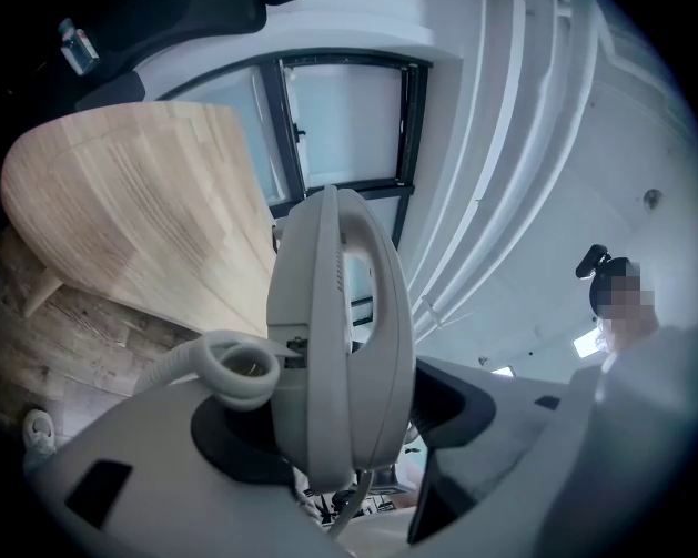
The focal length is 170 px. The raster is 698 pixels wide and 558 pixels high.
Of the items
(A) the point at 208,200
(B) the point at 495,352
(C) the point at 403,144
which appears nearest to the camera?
(A) the point at 208,200

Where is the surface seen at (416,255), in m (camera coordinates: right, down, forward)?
(0.617, -0.212, 1.457)

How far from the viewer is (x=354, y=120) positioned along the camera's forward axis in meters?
0.792

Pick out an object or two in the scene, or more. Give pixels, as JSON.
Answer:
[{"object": "telephone", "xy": [339, 325]}]

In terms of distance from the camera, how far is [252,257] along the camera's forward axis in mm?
449

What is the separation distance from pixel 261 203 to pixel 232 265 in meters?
0.397

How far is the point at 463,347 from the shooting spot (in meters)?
2.430

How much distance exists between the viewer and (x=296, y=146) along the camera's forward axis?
2.719 feet

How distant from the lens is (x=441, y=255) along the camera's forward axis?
1375mm

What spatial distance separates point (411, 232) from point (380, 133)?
2.777 ft

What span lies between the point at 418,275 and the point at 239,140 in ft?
5.956

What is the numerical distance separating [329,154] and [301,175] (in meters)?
0.231

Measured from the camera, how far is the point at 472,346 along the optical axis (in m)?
2.240

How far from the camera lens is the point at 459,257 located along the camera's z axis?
3.827 feet

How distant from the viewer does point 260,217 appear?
56.1 cm

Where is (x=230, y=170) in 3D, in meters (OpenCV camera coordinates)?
(-0.312, -0.285, 0.337)

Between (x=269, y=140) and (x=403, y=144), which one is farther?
(x=403, y=144)

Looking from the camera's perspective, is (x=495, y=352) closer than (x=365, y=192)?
No
